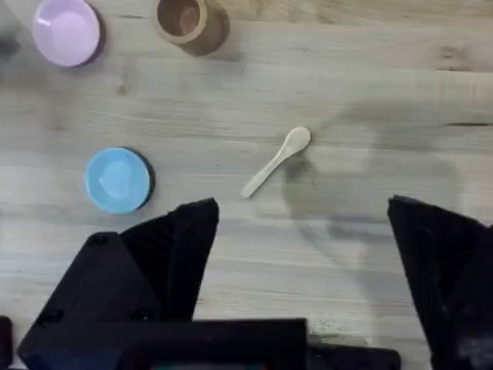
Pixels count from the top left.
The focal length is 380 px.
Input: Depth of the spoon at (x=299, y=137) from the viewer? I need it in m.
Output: About 0.43 meters
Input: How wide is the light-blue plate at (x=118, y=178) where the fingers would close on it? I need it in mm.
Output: About 81 millimeters
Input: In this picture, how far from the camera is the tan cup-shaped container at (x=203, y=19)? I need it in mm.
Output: About 373 millimeters
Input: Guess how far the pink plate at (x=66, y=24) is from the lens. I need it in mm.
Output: About 433 millimeters
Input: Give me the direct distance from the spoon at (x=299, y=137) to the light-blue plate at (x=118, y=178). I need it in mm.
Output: About 222 millimeters
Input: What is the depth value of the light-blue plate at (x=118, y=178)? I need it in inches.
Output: About 18 inches
